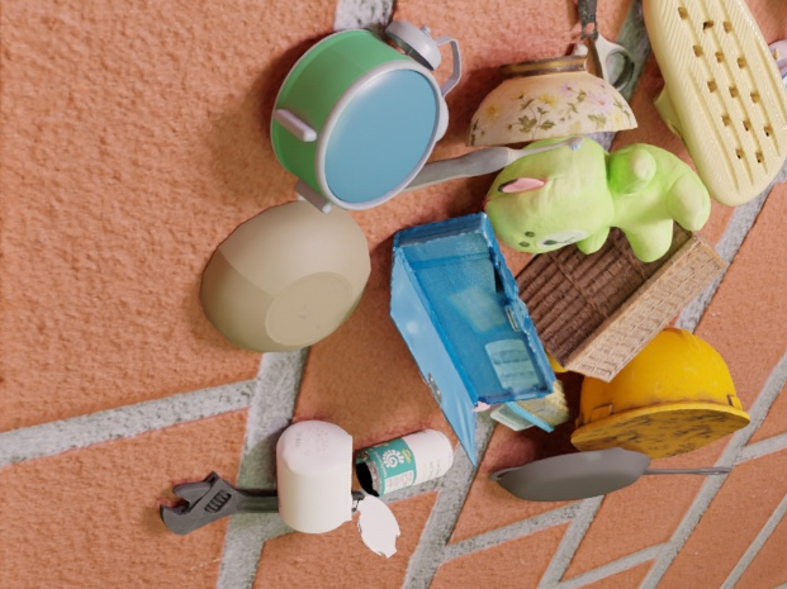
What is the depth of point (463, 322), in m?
1.026
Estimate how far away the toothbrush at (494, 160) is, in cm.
97.0
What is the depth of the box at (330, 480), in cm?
118.5
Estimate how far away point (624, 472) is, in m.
1.476
